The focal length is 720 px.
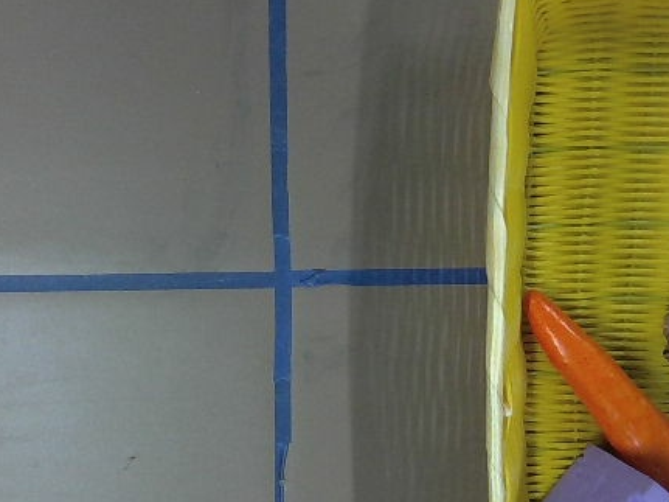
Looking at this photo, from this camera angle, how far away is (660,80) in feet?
1.380

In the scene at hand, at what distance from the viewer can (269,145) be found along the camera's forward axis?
41.1 cm

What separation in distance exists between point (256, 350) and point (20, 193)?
16.3 cm

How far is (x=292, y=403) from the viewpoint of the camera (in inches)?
16.81

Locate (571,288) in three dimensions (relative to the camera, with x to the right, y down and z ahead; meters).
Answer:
(0.137, 0.022, 0.426)

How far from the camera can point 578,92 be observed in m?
0.417

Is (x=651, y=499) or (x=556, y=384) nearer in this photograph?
(x=651, y=499)

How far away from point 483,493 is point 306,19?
29.9 cm

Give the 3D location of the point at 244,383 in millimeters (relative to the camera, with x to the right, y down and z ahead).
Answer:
(-54, 79, 424)

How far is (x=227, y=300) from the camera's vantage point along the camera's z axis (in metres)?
0.418

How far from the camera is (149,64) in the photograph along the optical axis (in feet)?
1.319

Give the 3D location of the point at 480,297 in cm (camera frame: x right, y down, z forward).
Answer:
(8.6, 2.8, 43.0)

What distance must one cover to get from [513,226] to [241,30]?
0.183m

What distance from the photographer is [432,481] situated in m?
0.438

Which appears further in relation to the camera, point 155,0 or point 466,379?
point 466,379

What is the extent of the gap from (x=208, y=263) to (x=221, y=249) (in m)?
0.011

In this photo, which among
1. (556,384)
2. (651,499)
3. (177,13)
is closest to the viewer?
(651,499)

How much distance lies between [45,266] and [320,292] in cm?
16.0

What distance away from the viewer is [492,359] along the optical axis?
0.363 meters

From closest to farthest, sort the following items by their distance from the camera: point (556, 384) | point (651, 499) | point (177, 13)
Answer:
1. point (651, 499)
2. point (177, 13)
3. point (556, 384)

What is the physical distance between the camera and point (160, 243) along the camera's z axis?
1.352 feet

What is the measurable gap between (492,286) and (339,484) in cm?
16.3
